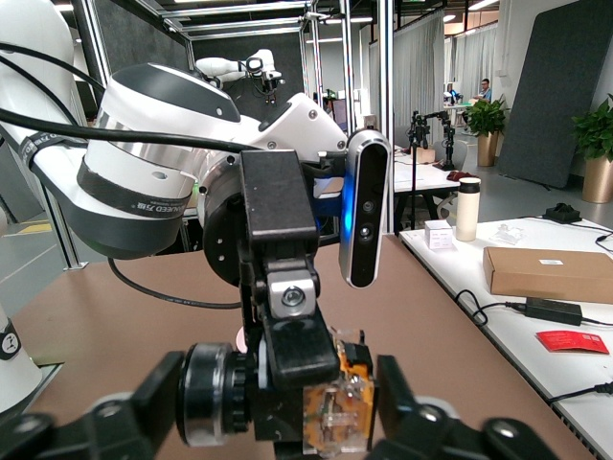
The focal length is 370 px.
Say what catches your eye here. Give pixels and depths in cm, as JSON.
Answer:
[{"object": "switch", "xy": [339, 408], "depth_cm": 15.6}]

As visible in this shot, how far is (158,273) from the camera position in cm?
121.3

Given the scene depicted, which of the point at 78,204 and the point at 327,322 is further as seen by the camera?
the point at 327,322

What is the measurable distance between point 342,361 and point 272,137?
6.30 inches

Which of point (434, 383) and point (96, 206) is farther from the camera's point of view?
point (434, 383)

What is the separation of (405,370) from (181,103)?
653mm

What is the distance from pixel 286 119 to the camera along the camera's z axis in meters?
0.254

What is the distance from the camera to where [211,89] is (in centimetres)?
25.5

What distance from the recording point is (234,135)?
0.844 ft

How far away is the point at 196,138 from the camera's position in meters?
0.218

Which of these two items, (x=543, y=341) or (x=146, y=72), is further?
(x=543, y=341)

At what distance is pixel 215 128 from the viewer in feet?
0.820

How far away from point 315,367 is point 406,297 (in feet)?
2.855

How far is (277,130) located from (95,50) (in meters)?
1.759

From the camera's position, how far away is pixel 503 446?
0.093m

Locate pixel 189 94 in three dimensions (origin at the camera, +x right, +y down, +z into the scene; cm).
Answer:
(-7.9, -9.0, 24.2)

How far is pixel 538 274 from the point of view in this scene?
35.70 inches

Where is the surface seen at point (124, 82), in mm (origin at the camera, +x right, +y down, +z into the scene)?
(-117, -95, 235)
